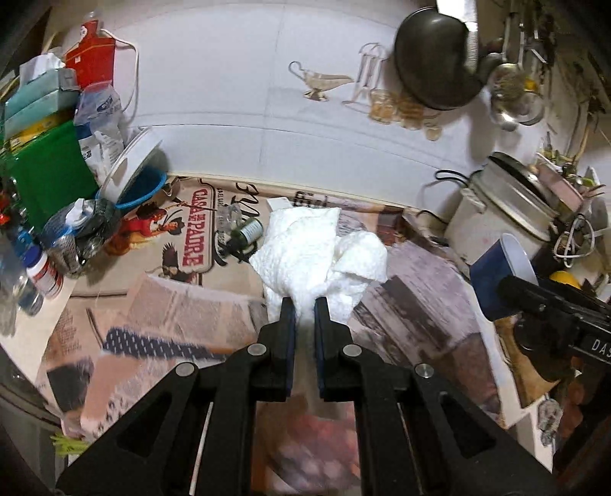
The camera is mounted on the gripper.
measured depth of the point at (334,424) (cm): 22.4
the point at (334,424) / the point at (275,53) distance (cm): 61.6
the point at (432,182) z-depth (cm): 53.4
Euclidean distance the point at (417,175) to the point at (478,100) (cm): 27.2
